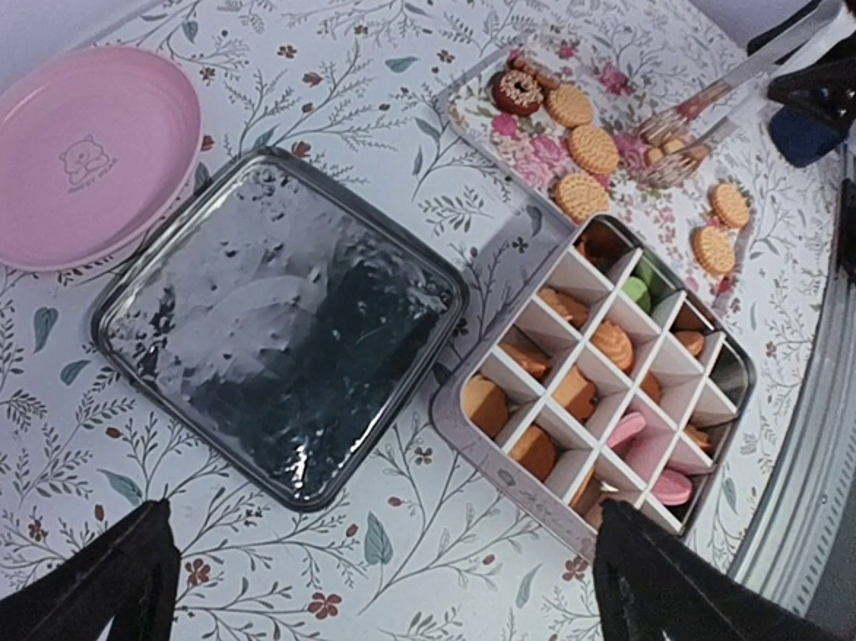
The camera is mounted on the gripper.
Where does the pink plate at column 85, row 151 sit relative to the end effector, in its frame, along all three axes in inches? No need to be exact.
left: 9, up: 2, forward: 11

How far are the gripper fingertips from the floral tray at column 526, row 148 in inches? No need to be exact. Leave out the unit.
14

